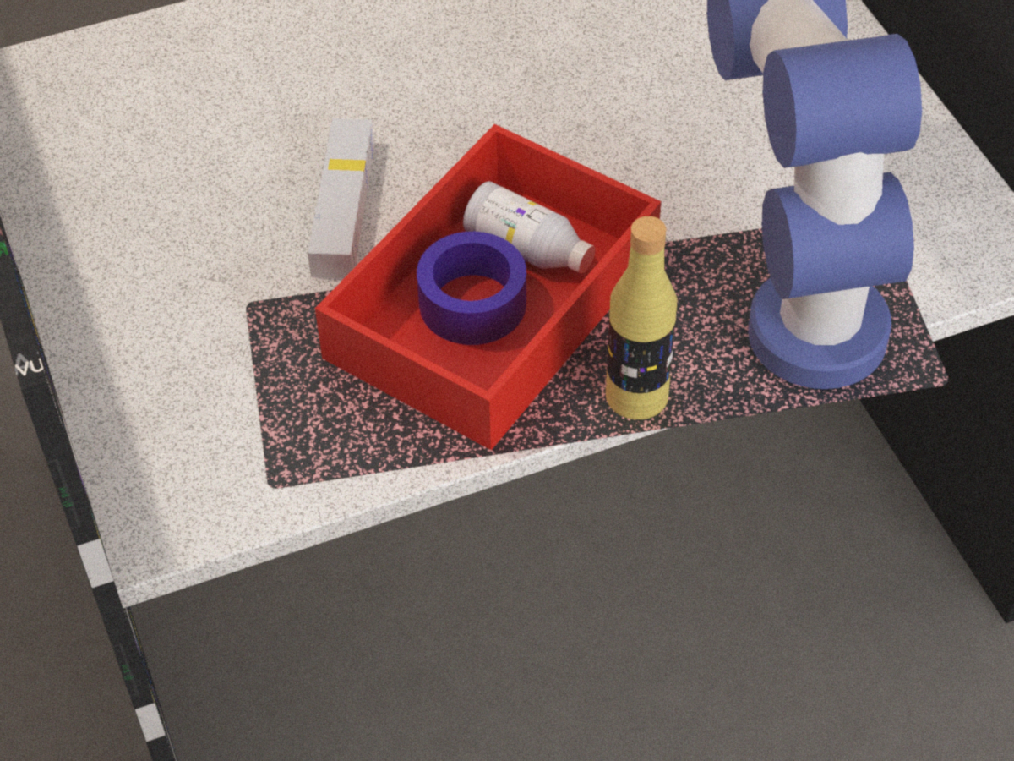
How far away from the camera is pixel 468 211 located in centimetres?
184.4

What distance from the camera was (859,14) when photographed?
209.6cm

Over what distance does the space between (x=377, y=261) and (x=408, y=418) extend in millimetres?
159

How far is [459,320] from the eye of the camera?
1.76 m

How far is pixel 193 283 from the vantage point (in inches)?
72.93

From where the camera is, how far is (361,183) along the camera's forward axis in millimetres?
1886

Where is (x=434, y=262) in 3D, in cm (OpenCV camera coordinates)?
(-7.1, -11.6, 179.7)

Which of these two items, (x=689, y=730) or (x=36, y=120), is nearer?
(x=36, y=120)

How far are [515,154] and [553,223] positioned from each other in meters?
0.11

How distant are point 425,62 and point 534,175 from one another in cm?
25.0

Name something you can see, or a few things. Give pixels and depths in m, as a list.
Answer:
- box (341,198): 1.874 m
- bottle (641,327): 1.632 m

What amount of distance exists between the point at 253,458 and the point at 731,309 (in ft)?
1.62

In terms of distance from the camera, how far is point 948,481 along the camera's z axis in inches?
95.95

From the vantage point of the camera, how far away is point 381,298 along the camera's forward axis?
1.82 m

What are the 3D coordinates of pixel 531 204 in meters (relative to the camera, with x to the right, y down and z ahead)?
(0.024, -0.176, 1.836)

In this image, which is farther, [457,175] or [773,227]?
[457,175]

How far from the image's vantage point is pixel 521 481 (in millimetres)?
2553

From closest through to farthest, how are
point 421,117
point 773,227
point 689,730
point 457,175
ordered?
point 773,227, point 457,175, point 421,117, point 689,730
